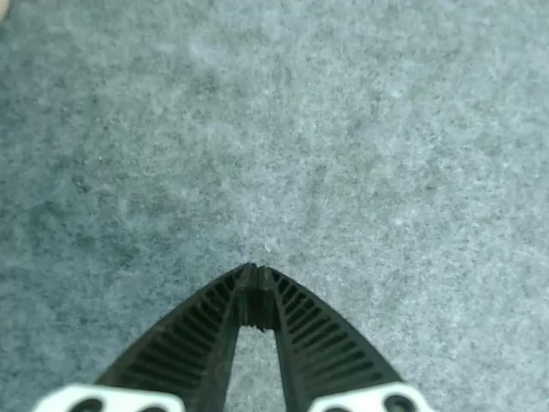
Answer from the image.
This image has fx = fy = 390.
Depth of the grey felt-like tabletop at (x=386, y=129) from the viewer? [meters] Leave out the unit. 0.146
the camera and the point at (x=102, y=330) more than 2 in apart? yes
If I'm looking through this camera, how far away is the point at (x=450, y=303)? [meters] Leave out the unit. 0.144
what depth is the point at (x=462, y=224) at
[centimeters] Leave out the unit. 14.7
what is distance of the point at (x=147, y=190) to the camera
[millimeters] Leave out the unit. 133
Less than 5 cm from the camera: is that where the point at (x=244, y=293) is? no
